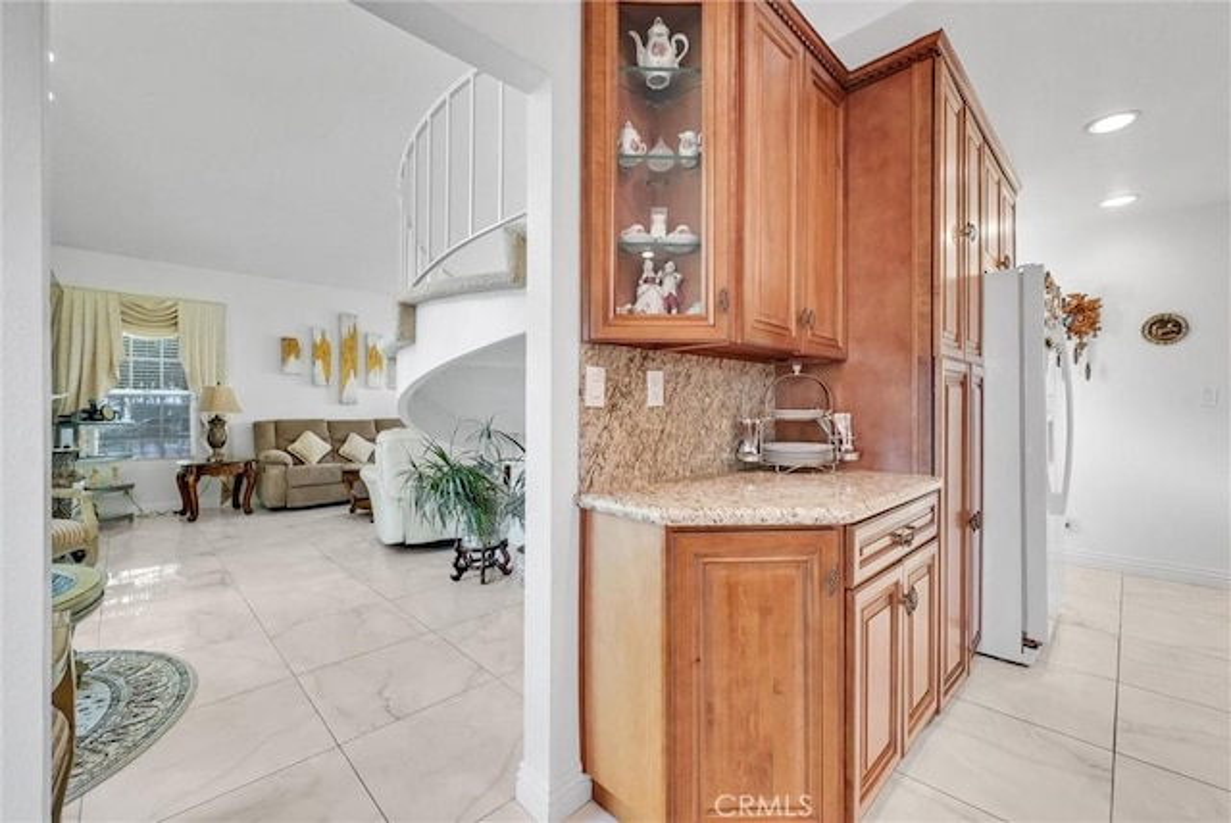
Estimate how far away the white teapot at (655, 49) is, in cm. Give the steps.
Endpoints: (631, 30), (663, 89)
Physical span ≈ 20.0 cm
Span in pixels = √((663 − 631)² + (89 − 30)²) = 67 px
Focal length ≈ 550 px
Depth = focal length × physical span ÷ span in pixels = 550 × 20.0 ÷ 67 = 164.2 cm
